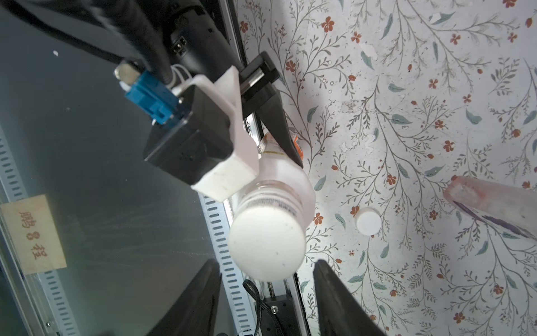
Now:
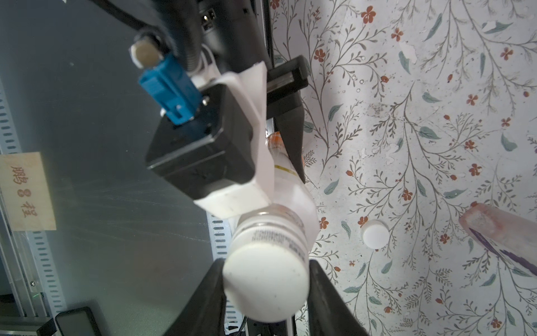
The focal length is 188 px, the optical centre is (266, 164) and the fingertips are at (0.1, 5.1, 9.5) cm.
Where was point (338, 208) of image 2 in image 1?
[330, 202]
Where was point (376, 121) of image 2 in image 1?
[351, 116]
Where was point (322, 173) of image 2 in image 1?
[309, 172]
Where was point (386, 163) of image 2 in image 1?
[366, 152]
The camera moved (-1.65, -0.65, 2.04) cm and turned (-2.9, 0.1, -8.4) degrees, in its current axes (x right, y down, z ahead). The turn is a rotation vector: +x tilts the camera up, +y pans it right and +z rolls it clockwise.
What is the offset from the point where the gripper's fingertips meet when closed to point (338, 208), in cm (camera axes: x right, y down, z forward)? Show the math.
In image 1: (330, 202)
Lens distortion: small
With the camera's turn undone = (330, 202) rotated by (2.9, -0.1, 8.4) degrees = (324, 201)
Disparity in x = 324 − 338 = -14 px
Pixels from centre = 324 − 266 = 58 px
Depth = (focal length × move right − pixels from centre × move ahead) / disparity = (188 × (-1.65) − 58 × 2.04) / (-14) = (-310.2 − 118.32) / (-14) = -428.52 / (-14) = 30.6 cm
Right of the camera ≈ 11.7 cm
Down from the camera ≈ 6.6 cm
Offset = (right, down, depth) − fingertips = (11.7, 6.6, 30.6) − (0.1, 5.1, 9.5) = (11.6, 1.5, 21.1) cm
If I closed now, would that point be between the fingertips? no
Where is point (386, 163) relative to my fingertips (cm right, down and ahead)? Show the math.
In image 1: (366, 152)
Lens distortion: small
With the camera's turn undone = (366, 152) rotated by (2.9, -0.1, 8.4) degrees = (367, 157)
Disparity in x = 367 − 386 = -19 px
Pixels from centre = 367 − 266 = 101 px
Depth = (focal length × move right − pixels from centre × move ahead) / disparity = (188 × (-1.65) − 101 × 2.04) / (-19) = (-310.2 − 206.04) / (-19) = -516.24 / (-19) = 27.2 cm
Right of the camera = (x − centre x) × depth / focal length = (386 − 266) × 27.2 / 188 = 17.4 cm
Down from the camera = (y − centre y) × depth / focal length = (163 − 164) × 27.2 / 188 = -0.1 cm
Offset = (right, down, depth) − fingertips = (17.4, -0.1, 27.2) − (0.1, 5.1, 9.5) = (17.3, -5.2, 17.7) cm
If I closed now, would that point be between the fingertips? no
